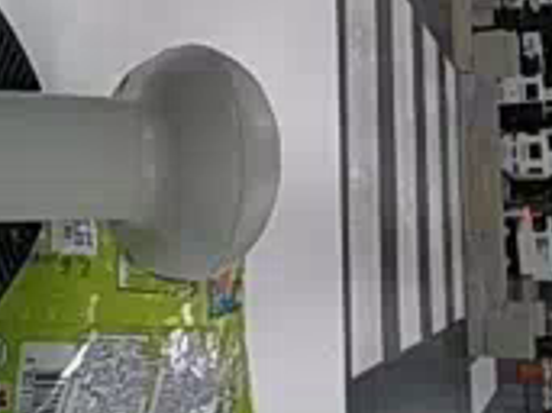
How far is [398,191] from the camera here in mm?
4206

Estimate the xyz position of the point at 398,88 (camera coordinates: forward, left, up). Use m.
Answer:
(4.366, -0.762, 0.742)

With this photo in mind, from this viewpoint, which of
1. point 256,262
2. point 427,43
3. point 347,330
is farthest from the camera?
point 427,43

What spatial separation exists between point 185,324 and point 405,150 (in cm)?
421.2

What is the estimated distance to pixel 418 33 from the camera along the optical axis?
492.8cm

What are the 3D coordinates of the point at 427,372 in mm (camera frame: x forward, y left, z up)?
(4802, -1004, -1097)

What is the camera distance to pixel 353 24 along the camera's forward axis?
136.35 inches

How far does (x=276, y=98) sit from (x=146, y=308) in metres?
0.327

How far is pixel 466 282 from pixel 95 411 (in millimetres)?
6579

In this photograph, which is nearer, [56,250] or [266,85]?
[56,250]

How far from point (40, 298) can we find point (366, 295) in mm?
3363

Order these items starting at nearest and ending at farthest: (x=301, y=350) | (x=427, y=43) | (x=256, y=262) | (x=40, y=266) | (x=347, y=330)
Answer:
(x=40, y=266) → (x=256, y=262) → (x=301, y=350) → (x=347, y=330) → (x=427, y=43)

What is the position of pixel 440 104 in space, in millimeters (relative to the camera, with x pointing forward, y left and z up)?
(5635, -1318, 826)

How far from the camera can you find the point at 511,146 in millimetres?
8921

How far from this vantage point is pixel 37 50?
1.087ft

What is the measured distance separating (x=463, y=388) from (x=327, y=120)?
591.5 centimetres

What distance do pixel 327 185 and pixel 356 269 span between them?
9.008 feet

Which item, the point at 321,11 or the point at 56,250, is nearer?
the point at 56,250

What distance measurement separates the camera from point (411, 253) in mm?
4518

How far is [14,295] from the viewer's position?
25.4 cm

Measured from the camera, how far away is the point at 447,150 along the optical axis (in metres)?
5.870

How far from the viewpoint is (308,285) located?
64.4cm

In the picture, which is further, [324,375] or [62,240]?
[324,375]
